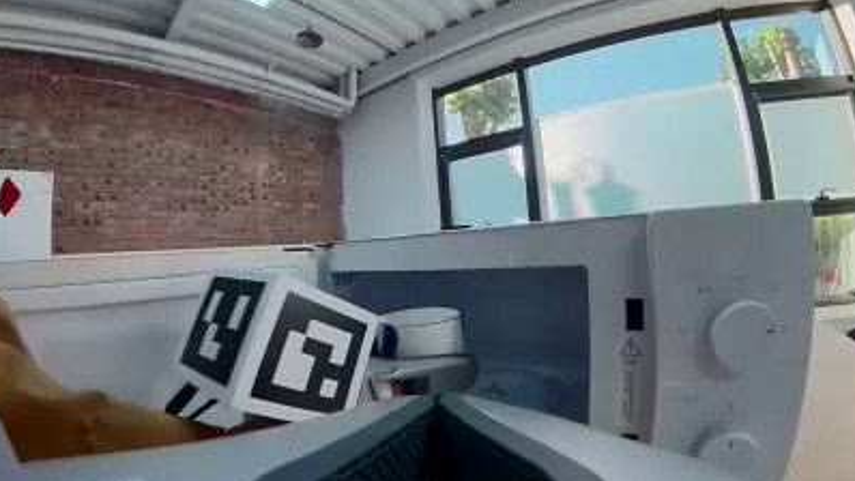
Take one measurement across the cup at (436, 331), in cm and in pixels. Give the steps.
Real size: about 5.2 cm
Edges: (395, 335), (459, 330)
Size in the image = sqrt((459 - 395)^2 + (335 - 330)^2) = 64 px
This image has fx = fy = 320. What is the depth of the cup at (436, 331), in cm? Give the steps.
Distance = focal length * real size / size in the image = 320 * 5.2 / 64 = 26.0 cm
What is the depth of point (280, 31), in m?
2.231
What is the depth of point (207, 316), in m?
0.148
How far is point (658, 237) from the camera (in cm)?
16.8
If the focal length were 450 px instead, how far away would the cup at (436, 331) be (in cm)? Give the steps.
Distance = focal length * real size / size in the image = 450 * 5.2 / 64 = 36.6 cm
